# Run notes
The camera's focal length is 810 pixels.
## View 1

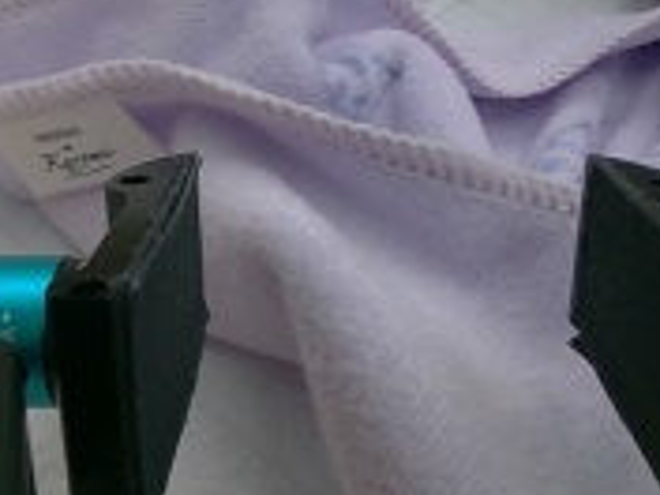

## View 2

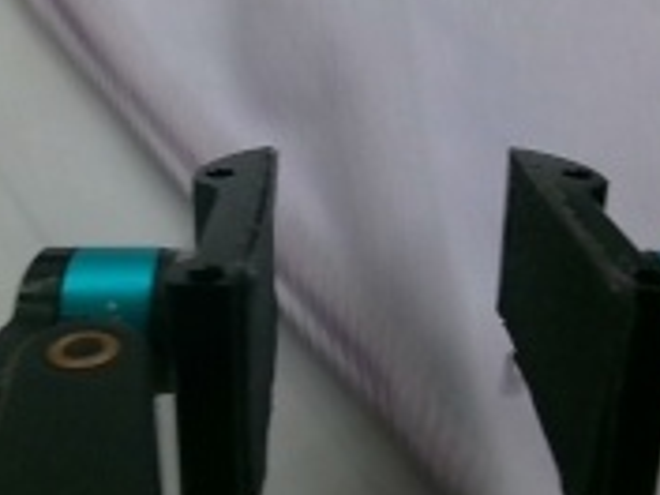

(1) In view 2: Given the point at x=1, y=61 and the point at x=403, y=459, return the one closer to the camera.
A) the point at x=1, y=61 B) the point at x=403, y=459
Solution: B
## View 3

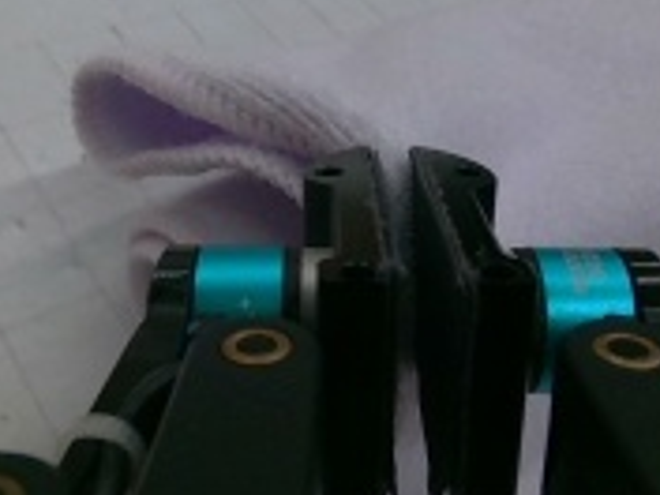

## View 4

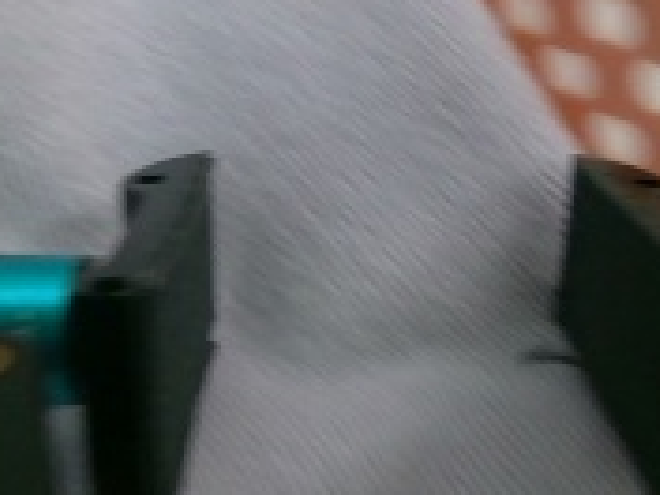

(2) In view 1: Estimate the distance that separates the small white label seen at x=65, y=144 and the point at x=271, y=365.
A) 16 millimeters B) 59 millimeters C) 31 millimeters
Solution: B
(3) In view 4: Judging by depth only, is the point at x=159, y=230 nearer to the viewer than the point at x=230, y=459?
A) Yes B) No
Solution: A
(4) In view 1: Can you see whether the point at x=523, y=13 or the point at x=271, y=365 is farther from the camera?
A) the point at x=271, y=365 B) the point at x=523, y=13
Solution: B
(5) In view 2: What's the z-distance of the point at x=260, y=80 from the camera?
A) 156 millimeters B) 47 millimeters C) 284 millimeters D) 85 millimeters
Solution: A
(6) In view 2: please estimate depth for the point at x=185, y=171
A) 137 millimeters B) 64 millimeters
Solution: A
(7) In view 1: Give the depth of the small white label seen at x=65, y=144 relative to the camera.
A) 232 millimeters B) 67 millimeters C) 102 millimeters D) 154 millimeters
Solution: D
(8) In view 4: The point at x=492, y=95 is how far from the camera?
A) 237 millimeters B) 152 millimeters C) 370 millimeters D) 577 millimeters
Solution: B
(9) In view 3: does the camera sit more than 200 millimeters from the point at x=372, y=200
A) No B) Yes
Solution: A
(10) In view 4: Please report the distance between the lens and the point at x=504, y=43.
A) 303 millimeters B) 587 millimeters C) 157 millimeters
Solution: C
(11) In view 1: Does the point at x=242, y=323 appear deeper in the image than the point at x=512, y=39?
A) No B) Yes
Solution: A
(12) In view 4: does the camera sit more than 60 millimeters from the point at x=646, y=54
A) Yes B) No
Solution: A
